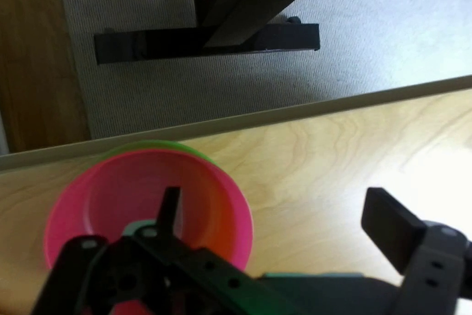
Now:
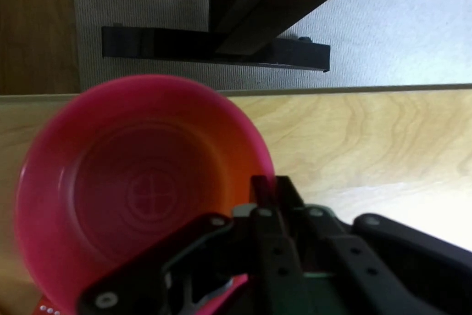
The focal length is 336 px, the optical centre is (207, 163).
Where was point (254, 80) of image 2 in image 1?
[247, 66]
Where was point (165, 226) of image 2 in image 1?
hidden
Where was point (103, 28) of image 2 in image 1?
[95, 36]
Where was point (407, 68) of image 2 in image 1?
[401, 34]
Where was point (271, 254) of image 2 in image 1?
on the gripper
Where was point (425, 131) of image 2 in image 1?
[365, 143]
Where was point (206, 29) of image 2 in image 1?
[194, 23]
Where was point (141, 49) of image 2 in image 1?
[133, 52]
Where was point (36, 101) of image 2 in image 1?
[33, 165]
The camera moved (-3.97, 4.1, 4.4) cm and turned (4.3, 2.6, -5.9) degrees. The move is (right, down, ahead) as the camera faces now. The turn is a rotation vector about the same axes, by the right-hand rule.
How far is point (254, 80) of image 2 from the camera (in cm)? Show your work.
Same point in image 1: (247, 66)
Lens distortion: small
With the camera's turn undone = (247, 66) rotated by (-4.3, -2.6, 5.9) degrees = (239, 97)
Parallax in y = 97 − 80 = 17 px
Pixels from centre = 97 − 163 = -66 px
Depth = (focal length × move down − pixels from centre × move ahead) ÷ parallax = (336 × 4.1 − (-66) × 4.4) ÷ 17 = (1377.6 − (-290.4)) ÷ 17 = 1668 ÷ 17 = 98.1 cm
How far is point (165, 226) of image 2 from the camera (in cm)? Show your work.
Same point in image 1: hidden, so can't triangulate
Depth ≈ 19.2 cm
